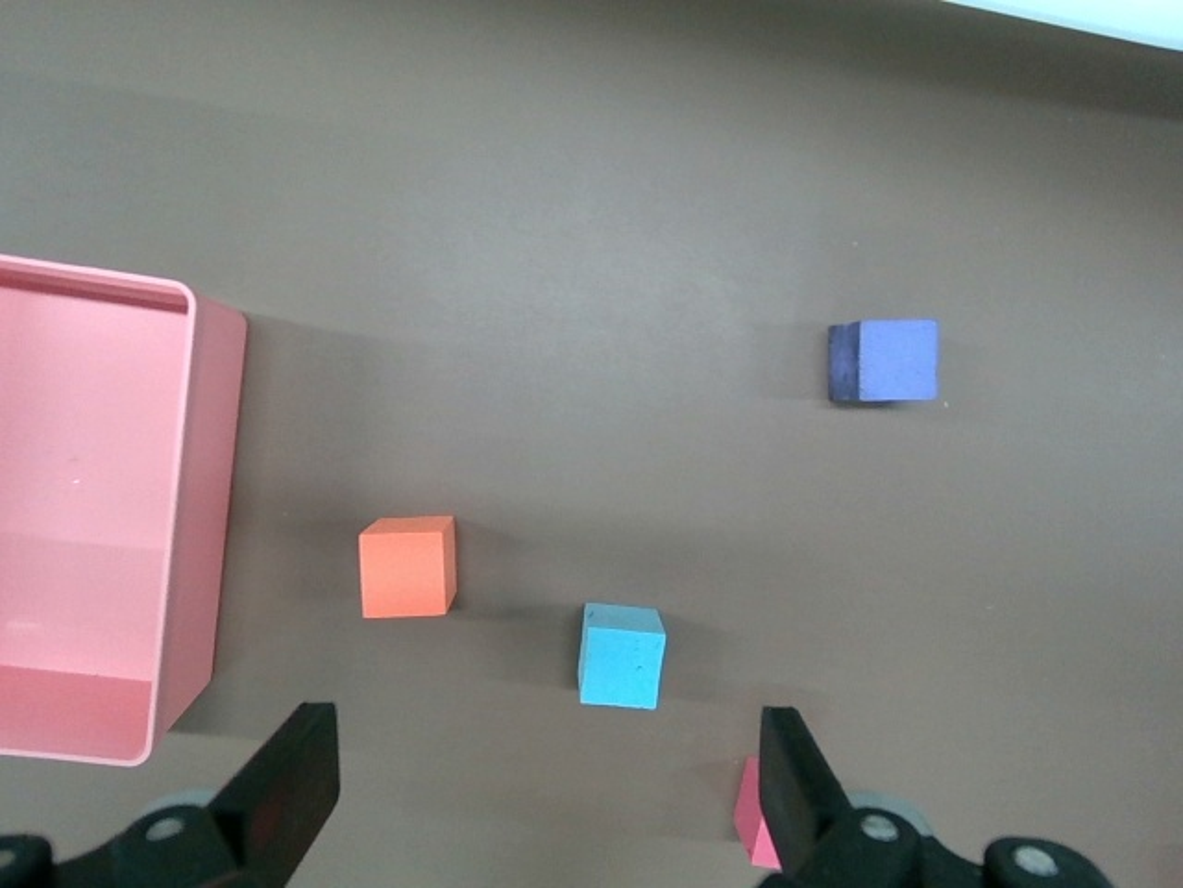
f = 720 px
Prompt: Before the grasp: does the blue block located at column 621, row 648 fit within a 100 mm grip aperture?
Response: yes

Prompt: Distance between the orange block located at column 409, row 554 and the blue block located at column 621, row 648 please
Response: 170 mm

